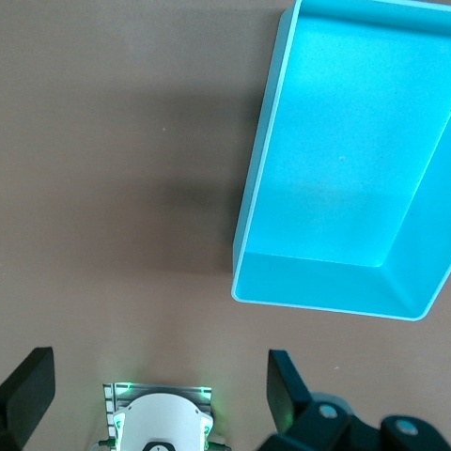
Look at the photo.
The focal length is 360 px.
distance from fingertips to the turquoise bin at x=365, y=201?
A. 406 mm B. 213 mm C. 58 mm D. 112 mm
A. 406 mm
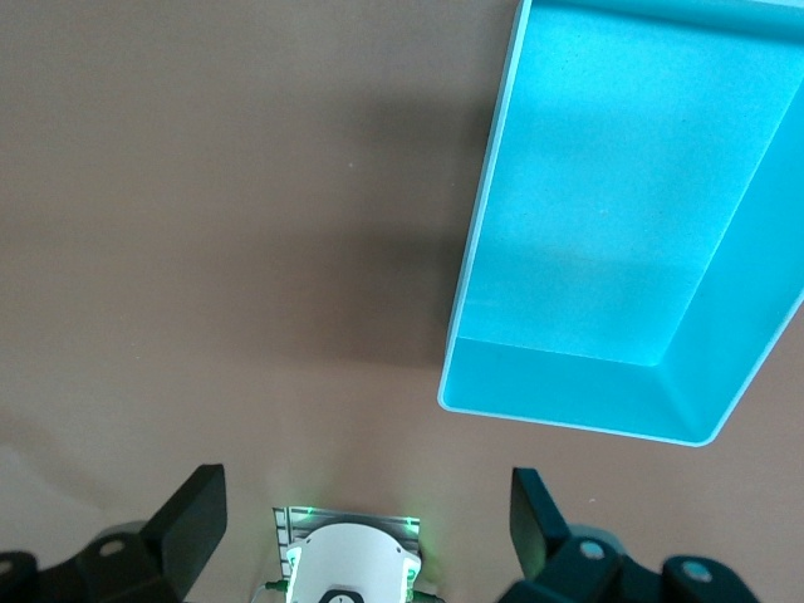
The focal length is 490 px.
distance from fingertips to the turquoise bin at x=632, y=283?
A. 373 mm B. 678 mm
A. 373 mm
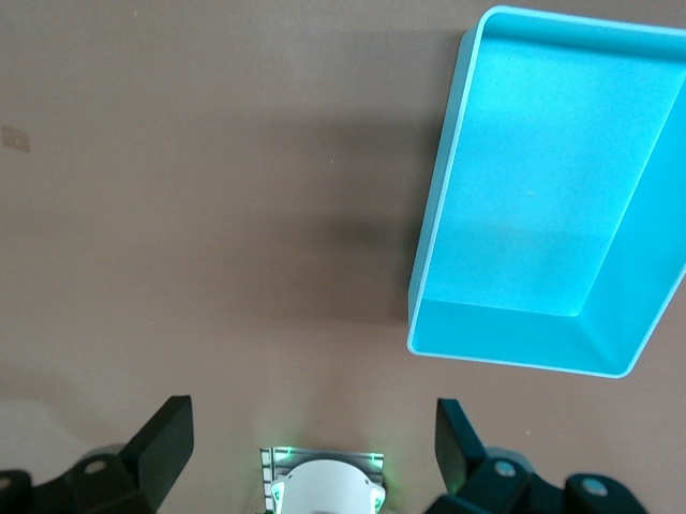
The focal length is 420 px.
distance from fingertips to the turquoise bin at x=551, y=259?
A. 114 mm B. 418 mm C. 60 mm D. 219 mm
B. 418 mm
